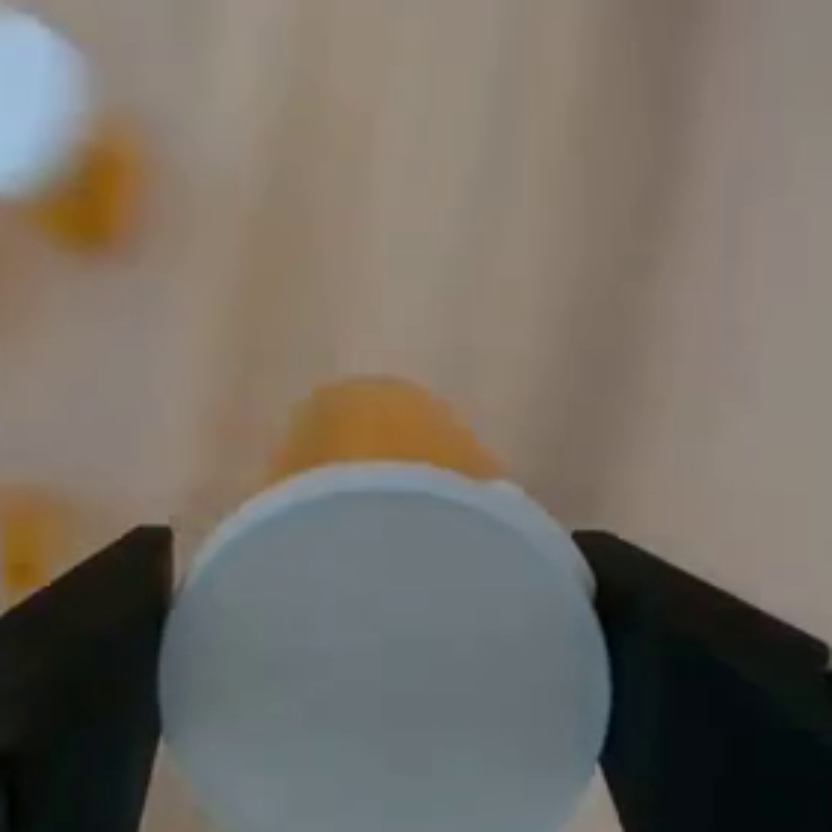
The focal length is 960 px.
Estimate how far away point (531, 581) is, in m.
0.086
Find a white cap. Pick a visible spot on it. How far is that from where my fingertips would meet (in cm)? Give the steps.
Where the fingertips would meet: at (384, 585), depth ≈ 11.0 cm
White cap: at (383, 641), depth ≈ 8.7 cm
Ahead = object depth - fingertip depth = 8.7 - 11.0 = -2.3 cm
Right of the fingertips ≈ -0.2 cm
Down from the fingertips ≈ 0.1 cm
Total distance = √(ahead² + right² + down²) = √((-2.3)² + (-0.2)² + 0.1²) = 2.3 cm
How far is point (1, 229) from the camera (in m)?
0.280
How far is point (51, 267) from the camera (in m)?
0.277
